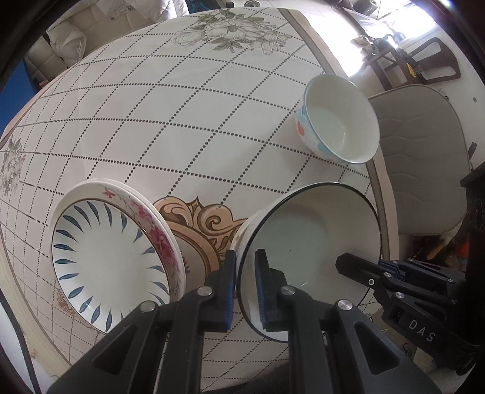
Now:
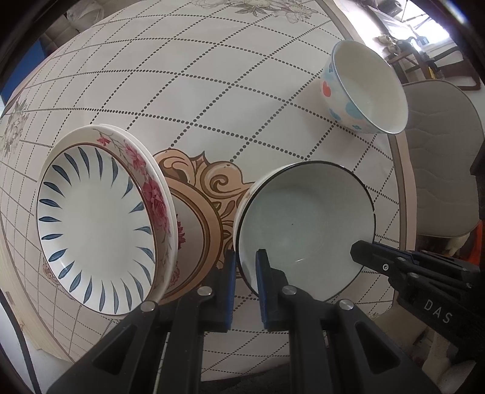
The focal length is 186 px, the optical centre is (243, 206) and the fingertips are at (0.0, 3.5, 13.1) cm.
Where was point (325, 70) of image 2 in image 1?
[299, 108]
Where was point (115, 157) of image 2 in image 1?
[122, 210]
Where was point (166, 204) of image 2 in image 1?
[172, 248]
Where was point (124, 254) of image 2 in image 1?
[139, 288]
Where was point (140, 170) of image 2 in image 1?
[146, 220]
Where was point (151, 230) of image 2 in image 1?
[163, 268]
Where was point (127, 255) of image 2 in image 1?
[142, 289]
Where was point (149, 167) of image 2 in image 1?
[153, 218]
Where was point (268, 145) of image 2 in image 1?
[252, 185]
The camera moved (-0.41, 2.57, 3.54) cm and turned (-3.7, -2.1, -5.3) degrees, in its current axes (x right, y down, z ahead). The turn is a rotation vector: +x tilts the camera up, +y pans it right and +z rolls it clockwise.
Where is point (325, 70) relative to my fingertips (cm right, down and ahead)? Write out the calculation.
In image 1: (299, 108)
Lens distortion: too large to triangulate
Estimated depth: about 13.9 cm
Right of the camera: about 8.5 cm
Down from the camera: about -14.0 cm
From the fingertips = (right, down, depth) - fingertips = (8.5, -14.0, 13.9) - (0.0, 3.5, 13.1) = (8.5, -17.5, 0.8) cm
Between the fingers? no
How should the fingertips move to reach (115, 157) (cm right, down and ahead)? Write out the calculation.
In image 1: (122, 210)
Lens distortion: too large to triangulate
Estimated depth: about 12.3 cm
Right of the camera: about -10.5 cm
Down from the camera: about -4.1 cm
From the fingertips = (right, down, depth) - fingertips = (-10.5, -4.1, 12.3) - (0.0, 3.5, 13.1) = (-10.5, -7.6, -0.8) cm
Between the fingers? no
